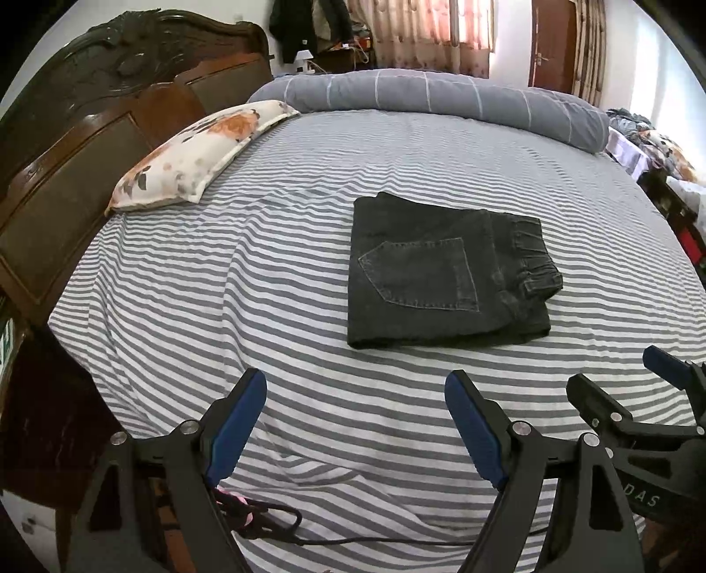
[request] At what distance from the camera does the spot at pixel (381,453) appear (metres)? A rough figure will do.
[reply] 0.23 metres, roughly.
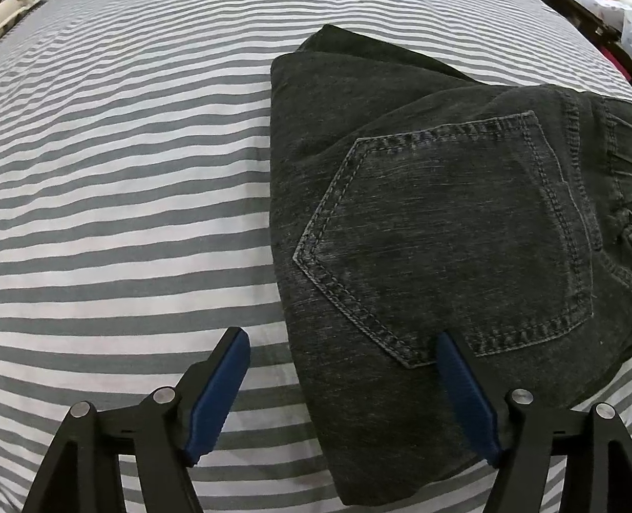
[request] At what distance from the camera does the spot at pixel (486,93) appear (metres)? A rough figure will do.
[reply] 0.15 metres, roughly.
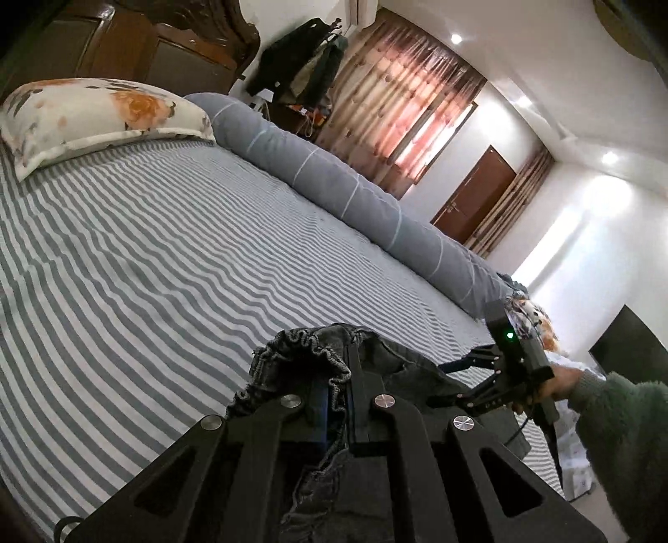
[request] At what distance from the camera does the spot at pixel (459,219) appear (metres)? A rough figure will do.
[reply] 3.23 metres, roughly.
